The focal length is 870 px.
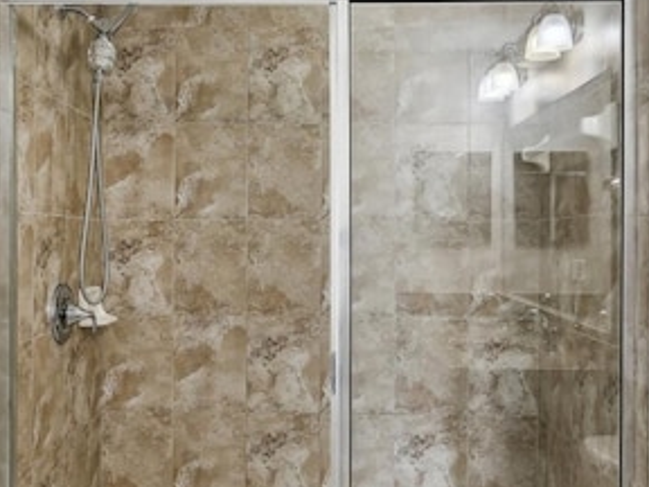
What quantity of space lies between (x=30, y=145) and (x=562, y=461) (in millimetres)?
1627

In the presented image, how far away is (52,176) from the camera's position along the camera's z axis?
2.63m

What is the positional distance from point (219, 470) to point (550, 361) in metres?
1.54

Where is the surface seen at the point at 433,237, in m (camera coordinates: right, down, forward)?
(0.27, -0.01, 2.08)

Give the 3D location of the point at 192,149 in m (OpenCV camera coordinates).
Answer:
(-0.47, -0.33, 3.15)

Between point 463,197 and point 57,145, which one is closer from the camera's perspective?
point 463,197

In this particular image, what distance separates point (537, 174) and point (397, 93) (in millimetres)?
390

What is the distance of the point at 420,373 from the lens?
2.09 metres

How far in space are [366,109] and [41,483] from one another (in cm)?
141

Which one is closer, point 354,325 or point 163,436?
point 354,325

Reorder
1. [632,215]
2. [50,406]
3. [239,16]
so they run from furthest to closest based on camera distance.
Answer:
1. [239,16]
2. [50,406]
3. [632,215]

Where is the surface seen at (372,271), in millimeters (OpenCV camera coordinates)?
(120, 69, 2094)

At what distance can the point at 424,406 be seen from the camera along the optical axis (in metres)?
2.10

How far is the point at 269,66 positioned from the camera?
312 cm

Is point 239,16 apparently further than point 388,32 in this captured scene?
Yes

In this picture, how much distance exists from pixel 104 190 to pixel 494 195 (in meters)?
1.61

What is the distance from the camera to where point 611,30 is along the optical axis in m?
2.06

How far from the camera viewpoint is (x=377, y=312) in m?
2.09

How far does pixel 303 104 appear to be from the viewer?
10.2ft

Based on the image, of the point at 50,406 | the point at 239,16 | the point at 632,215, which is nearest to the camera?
the point at 632,215

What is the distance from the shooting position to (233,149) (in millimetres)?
3134

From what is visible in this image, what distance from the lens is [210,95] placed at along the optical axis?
3.14m

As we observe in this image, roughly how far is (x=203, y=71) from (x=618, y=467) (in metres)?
1.96
